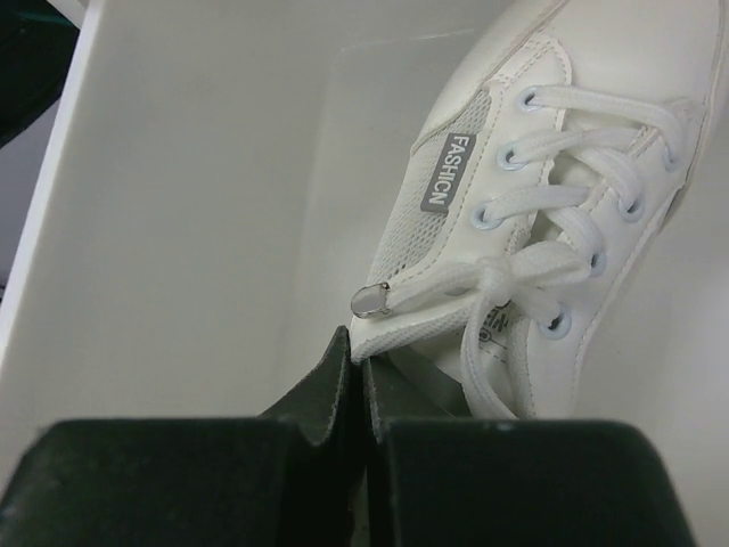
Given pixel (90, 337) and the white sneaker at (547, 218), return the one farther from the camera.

Pixel (90, 337), I'd say.

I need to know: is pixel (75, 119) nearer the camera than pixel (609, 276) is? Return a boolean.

false

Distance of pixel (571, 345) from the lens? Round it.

Pixel (571, 345) sits about 0.12 m away.

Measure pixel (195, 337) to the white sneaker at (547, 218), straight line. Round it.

Roughly 0.17 m in a straight line.

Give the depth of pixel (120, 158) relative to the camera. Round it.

0.16 m.

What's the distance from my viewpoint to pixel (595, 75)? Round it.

0.13 m.

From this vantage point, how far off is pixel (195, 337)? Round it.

Estimated at 0.21 m.

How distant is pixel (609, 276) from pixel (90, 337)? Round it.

Estimated: 0.17 m.

